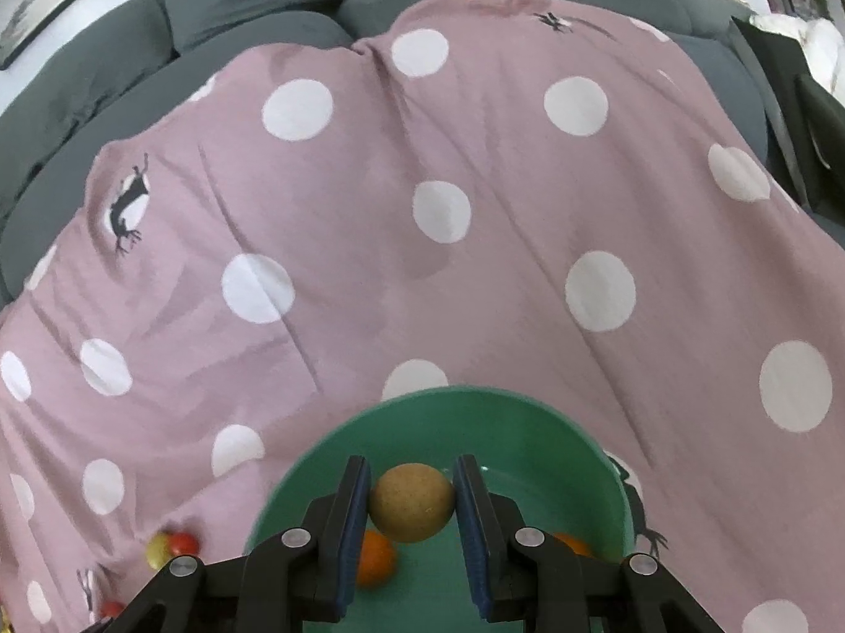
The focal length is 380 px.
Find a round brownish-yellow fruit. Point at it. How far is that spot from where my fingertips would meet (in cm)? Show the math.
Where the fingertips would meet: at (416, 472), depth ~ 12.9 cm
Round brownish-yellow fruit: at (410, 505), depth ~ 10.3 cm
Ahead = object depth - fingertip depth = 10.3 - 12.9 = -2.6 cm
Right of the fingertips ~ -0.2 cm
Down from the fingertips ~ 0.3 cm
Straight-line distance = sqrt(ahead**2 + right**2 + down**2) = sqrt((-2.6)**2 + (-0.2)**2 + 0.3**2) = 2.6 cm
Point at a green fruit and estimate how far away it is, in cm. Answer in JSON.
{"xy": [159, 553], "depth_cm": 28.6}
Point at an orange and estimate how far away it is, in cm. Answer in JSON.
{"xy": [379, 555], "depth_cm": 21.7}
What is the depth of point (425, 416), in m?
0.247
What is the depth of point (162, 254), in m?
0.293
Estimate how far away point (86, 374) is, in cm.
30.7
